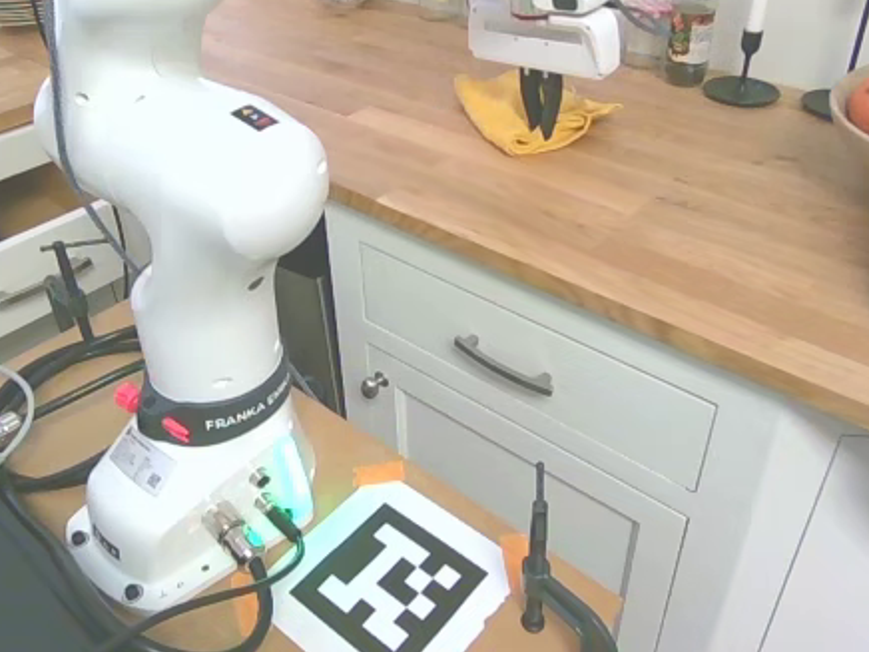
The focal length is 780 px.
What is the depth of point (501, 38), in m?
0.946
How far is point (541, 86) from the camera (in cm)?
94.9
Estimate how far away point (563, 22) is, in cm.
86.6
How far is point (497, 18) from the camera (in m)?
0.939
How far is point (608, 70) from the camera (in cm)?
87.3
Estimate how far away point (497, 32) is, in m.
0.946
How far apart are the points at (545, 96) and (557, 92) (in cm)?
1.8
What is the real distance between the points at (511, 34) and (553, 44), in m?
0.060
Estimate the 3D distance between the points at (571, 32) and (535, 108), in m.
0.120
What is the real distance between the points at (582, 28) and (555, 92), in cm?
11.0
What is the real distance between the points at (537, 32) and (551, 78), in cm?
5.7
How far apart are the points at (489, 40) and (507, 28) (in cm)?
3.2
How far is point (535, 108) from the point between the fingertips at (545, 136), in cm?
4.4
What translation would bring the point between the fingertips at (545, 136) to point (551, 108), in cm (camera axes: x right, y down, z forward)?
0.2, -3.0, -3.4
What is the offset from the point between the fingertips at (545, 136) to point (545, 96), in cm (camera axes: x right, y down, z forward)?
-0.7, -4.3, -4.6
